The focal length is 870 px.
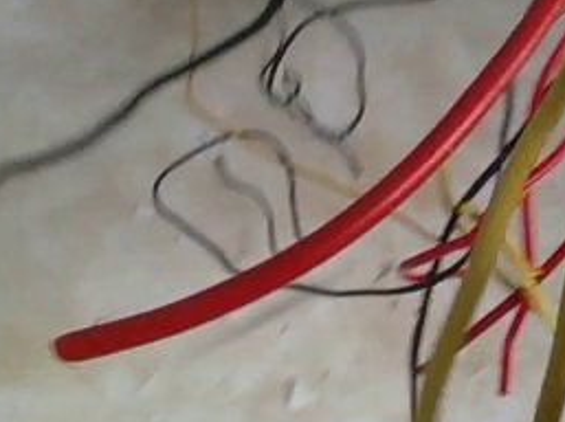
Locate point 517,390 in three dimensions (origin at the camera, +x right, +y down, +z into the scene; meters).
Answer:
(0.115, 0.087, 0.423)

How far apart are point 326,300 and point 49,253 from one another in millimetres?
122

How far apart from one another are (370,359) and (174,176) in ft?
0.38

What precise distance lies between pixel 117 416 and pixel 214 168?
0.11 m

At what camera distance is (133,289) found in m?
0.34

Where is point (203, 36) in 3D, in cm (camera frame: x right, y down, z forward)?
(-3.7, -8.2, 40.5)

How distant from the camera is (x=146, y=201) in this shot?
358 millimetres

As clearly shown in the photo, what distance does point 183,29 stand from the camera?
1.315 feet

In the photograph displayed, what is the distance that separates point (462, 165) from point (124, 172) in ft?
0.64

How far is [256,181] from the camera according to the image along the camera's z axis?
1.279 ft

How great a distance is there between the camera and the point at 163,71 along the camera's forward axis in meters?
0.39

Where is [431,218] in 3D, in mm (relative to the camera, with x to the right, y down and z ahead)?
(76, 4, 438)

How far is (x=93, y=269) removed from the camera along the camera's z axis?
33.5 cm

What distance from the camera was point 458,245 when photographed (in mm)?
434

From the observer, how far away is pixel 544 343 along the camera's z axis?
17.57 inches

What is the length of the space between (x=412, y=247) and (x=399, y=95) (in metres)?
0.09

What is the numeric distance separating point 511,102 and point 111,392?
0.990 feet

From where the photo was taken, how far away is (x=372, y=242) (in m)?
0.41
